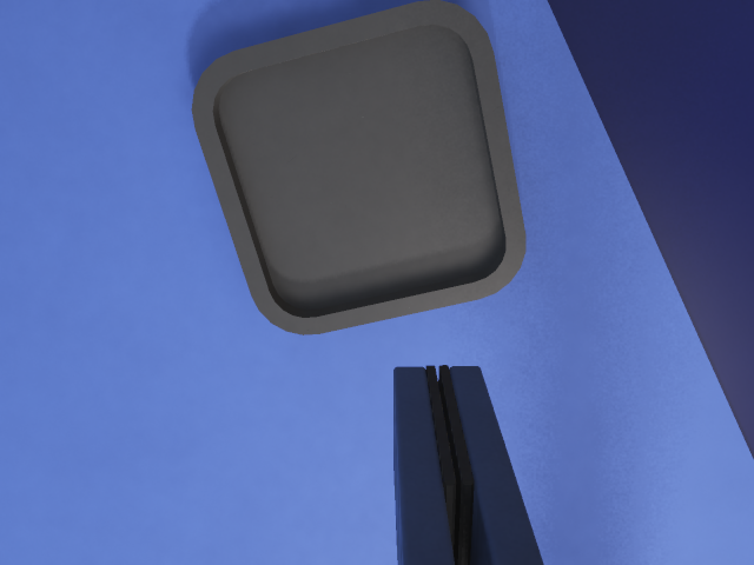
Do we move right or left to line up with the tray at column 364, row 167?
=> Left.
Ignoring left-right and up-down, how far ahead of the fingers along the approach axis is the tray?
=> Approximately 11.9 centimeters.
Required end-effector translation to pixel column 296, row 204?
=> Left 3.9 centimeters, then up 1.1 centimeters, then forward 12.0 centimeters.
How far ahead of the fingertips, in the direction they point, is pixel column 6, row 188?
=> Approximately 12.5 centimeters.
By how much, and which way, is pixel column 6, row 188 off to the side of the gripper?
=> Left 14.2 centimeters.
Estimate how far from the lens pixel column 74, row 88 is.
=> Approximately 21.7 centimeters.
